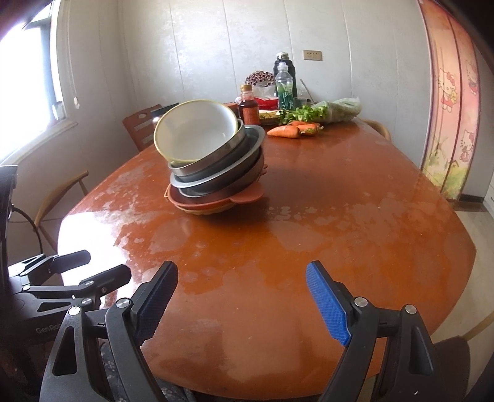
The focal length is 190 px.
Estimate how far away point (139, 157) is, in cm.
55.5
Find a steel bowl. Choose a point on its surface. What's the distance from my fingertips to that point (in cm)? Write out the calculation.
Where the fingertips would meet: at (245, 264), depth ≈ 12.9 cm
Steel bowl: at (206, 166), depth ≈ 20.7 cm
Forward = object depth - fingertip depth = 20.7 - 12.9 = 7.8 cm
Right of the fingertips ≈ -4.2 cm
Down from the fingertips ≈ -8.7 cm
Straight-line distance = sqrt(forward^2 + right^2 + down^2) = sqrt(7.8^2 + (-4.2)^2 + (-8.7)^2) = 12.4 cm
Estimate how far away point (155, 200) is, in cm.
30.9
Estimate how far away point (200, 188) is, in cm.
21.4
